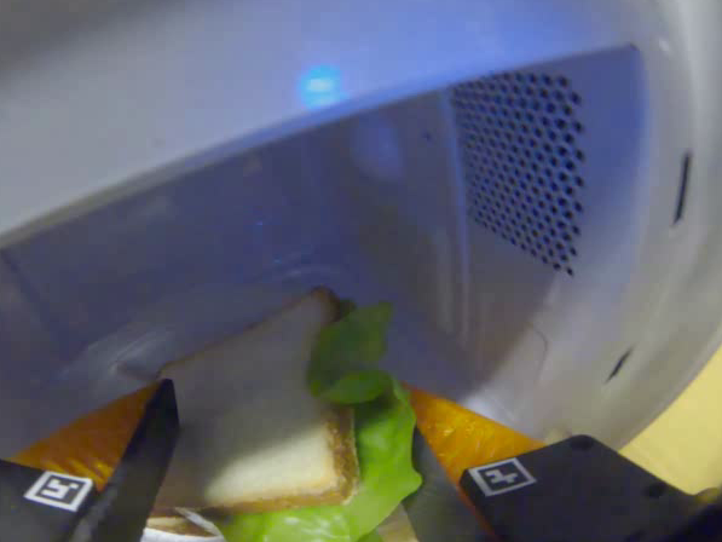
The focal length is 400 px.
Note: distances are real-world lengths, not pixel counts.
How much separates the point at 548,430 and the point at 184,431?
154mm

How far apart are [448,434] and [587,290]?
0.058 metres

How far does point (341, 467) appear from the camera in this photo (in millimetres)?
91

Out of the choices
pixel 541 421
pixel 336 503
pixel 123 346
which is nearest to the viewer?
pixel 336 503

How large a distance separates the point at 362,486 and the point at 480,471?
0.111ft

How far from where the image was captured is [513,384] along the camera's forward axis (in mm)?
155

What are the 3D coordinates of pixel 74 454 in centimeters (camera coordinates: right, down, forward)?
(-6.4, 5.6, 6.5)

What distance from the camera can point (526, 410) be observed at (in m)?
0.154

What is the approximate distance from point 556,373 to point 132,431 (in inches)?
5.54

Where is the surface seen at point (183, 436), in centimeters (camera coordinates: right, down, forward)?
(-5.3, 6.4, 10.6)

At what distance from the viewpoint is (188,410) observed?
0.376ft

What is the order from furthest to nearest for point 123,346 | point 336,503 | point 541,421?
point 123,346
point 541,421
point 336,503

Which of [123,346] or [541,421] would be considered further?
[123,346]

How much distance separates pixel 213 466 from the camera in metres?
0.097

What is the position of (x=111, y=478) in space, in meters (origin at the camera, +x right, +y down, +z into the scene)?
(-0.050, 0.056, 0.062)

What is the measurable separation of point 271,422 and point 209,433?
0.069 feet

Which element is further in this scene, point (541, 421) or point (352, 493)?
point (541, 421)

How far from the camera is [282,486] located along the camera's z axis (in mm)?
89

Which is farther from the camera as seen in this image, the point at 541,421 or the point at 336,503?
the point at 541,421

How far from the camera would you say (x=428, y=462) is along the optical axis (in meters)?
0.085

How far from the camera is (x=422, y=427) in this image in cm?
10.0

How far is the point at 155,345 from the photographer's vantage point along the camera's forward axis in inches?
8.36

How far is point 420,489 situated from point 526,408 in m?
0.094
